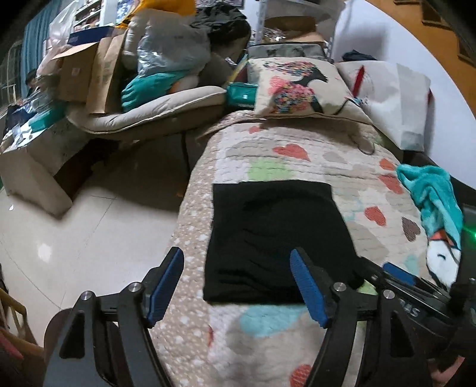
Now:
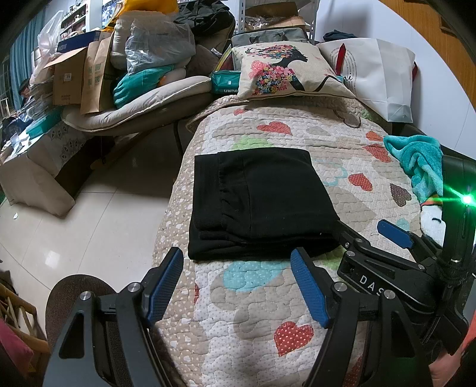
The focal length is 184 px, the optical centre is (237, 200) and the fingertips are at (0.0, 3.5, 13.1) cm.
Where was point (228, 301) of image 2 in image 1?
[245, 345]
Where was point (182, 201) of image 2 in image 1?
[192, 229]
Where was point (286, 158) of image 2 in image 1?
[310, 192]
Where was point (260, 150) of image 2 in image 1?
[284, 183]
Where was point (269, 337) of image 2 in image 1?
[284, 378]
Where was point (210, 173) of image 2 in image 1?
[230, 208]
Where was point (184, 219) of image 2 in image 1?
[196, 251]
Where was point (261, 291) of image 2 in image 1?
[280, 336]
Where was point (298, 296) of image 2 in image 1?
[314, 339]
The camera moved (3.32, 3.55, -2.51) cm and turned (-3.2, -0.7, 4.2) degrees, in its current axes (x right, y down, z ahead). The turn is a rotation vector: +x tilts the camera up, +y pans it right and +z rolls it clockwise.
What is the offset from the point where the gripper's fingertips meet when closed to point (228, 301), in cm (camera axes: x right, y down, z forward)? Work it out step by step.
In image 1: (245, 345)
Lens distortion: too large to triangulate
Estimated depth ≈ 19.6 cm
Right of the camera ≈ -1.1 cm
Down from the camera ≈ 12.0 cm
From the fingertips = (right, down, depth) - fingertips = (-1.1, 12.0, 19.6) - (0.0, 3.5, 13.1) = (-1.1, 8.5, 6.5) cm
Between the fingers? no
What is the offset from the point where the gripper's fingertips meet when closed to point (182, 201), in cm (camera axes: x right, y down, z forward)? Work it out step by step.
In image 1: (192, 229)
Lens distortion: small
Without the rotation = (192, 229) rotated by (3.2, 0.7, -4.2) degrees = (197, 222)
Parallax in y = 222 - 201 = 21 px
Pixels from centre = 222 - 200 = 22 px
Depth = (focal length * move down - pixels from centre * move ahead) / parallax = (184 * 3.55 - 22 * (-2.51)) / 21 = (653.2 - (-55.22)) / 21 = 708.42 / 21 = 33.7 cm
Right of the camera ≈ -10.5 cm
Down from the camera ≈ 0.2 cm
From the fingertips = (right, down, depth) - fingertips = (-10.5, 0.2, 33.7) - (0.0, 3.5, 13.1) = (-10.5, -3.3, 20.6) cm
Between the fingers? no
